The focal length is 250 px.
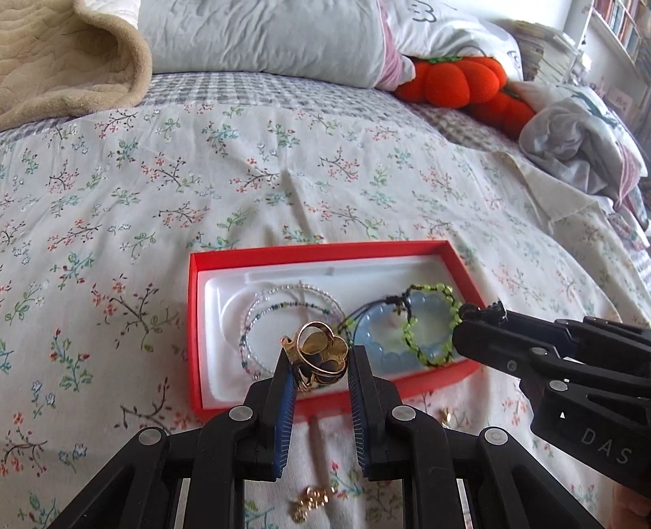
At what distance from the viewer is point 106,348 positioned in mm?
159

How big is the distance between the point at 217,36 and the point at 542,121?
29.93 inches

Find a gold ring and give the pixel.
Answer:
(320, 352)

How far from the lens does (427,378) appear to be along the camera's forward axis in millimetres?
148

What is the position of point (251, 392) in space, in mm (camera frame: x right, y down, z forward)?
(-25, 40, 93)

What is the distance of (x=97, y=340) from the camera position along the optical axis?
16.0cm

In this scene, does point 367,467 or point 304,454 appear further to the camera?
point 304,454

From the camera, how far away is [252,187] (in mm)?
330

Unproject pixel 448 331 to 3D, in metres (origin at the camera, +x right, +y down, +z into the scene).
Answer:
(0.076, 0.036, 0.172)

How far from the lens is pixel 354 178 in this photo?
380 millimetres

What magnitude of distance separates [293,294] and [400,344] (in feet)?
0.232

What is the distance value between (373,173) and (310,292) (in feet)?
0.868

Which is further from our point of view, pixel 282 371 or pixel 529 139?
pixel 529 139

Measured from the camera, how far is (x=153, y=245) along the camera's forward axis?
22.7 centimetres

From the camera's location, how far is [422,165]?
41.7 cm

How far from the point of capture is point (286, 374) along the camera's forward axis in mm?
101

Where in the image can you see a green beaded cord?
(431, 322)

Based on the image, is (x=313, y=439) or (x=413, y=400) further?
(x=413, y=400)

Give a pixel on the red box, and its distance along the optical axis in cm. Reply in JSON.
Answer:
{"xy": [195, 326], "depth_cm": 14.6}

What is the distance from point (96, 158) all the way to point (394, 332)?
0.406 m
